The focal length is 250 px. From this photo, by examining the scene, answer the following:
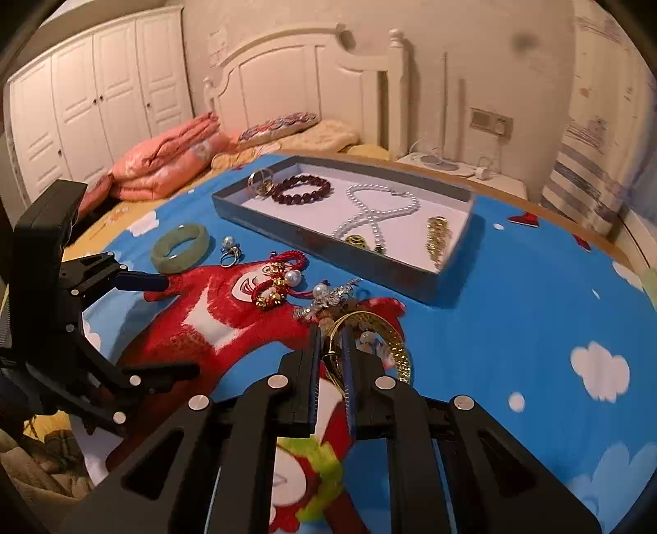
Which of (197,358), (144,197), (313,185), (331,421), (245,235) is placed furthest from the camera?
(144,197)

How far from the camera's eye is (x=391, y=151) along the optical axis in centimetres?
101.0

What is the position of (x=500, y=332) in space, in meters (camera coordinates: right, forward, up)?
(0.129, 0.156, -0.046)

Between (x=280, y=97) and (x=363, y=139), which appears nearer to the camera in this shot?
(x=363, y=139)

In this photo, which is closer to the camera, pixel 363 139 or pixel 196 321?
pixel 196 321

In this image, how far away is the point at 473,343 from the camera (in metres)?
0.153

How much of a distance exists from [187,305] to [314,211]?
17.9 cm

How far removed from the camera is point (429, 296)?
17.7 centimetres

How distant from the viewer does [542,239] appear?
231 millimetres

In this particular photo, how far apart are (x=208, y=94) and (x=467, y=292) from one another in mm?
2158

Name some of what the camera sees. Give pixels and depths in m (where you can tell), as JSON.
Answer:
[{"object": "grey tray", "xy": [417, 282], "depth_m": 0.176}, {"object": "green jade bangle", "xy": [180, 247]}, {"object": "gold bangle", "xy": [390, 337]}, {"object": "dark red bead bracelet", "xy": [302, 188]}, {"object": "pearl necklace", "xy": [382, 210]}, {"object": "red cord bracelet", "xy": [279, 279]}]

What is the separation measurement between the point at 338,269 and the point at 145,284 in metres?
0.181

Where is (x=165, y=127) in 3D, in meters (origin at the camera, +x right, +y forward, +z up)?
(-1.459, 1.625, 1.274)

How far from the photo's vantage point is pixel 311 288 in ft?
0.679

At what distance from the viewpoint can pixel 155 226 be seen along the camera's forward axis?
1.070 ft

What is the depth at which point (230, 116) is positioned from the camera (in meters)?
1.472

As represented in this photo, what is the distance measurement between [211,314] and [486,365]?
0.690 ft

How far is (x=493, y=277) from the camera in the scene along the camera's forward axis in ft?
0.646
